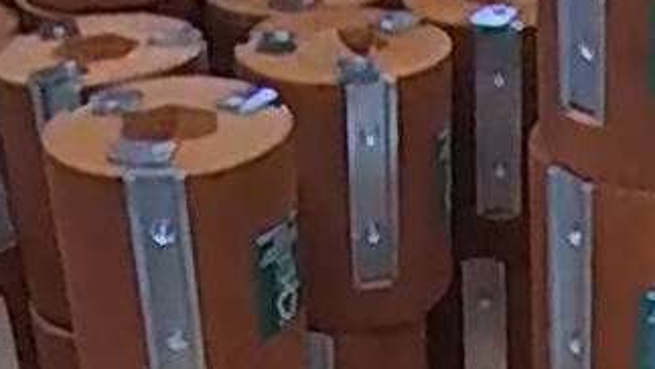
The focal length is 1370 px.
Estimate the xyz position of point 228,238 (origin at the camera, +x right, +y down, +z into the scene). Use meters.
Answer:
(-0.031, 0.017, 0.438)

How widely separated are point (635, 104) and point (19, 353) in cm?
31.0

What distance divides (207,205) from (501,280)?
0.599ft

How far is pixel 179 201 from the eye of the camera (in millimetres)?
429

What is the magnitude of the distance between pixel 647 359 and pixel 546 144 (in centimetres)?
7.4

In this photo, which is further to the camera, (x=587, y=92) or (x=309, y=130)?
(x=309, y=130)

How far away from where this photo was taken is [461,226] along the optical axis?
560 millimetres

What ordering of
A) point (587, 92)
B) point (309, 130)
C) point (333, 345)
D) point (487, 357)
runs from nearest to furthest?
1. point (587, 92)
2. point (309, 130)
3. point (333, 345)
4. point (487, 357)

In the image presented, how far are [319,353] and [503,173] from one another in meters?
0.107

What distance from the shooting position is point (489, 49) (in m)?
0.532

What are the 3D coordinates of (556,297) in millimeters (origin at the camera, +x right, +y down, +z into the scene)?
(74, 36, 436)

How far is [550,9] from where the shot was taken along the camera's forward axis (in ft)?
1.320

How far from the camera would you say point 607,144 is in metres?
0.397

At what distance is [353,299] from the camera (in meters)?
0.512

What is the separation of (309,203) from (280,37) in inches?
2.80

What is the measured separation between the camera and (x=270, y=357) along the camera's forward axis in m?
0.462

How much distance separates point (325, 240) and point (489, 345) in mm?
122

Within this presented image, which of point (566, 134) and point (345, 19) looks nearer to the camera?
point (566, 134)

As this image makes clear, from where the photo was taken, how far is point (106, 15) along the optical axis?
573 mm

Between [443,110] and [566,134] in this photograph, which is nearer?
[566,134]

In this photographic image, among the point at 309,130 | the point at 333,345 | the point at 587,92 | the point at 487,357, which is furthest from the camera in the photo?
the point at 487,357

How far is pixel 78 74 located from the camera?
0.507 m

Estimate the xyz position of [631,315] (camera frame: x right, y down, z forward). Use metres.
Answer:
(0.094, 0.040, 0.416)
